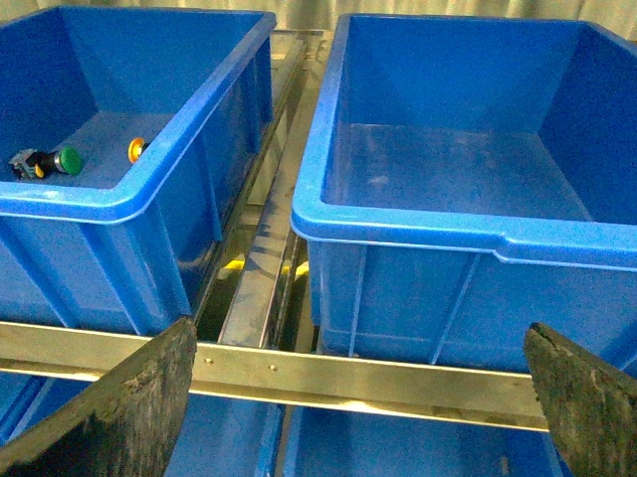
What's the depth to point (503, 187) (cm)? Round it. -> 55 cm
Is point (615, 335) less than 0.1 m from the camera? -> no
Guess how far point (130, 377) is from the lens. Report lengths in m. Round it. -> 0.07 m
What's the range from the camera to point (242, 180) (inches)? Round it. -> 20 in
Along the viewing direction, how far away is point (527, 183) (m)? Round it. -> 0.55 m
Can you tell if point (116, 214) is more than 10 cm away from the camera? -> yes
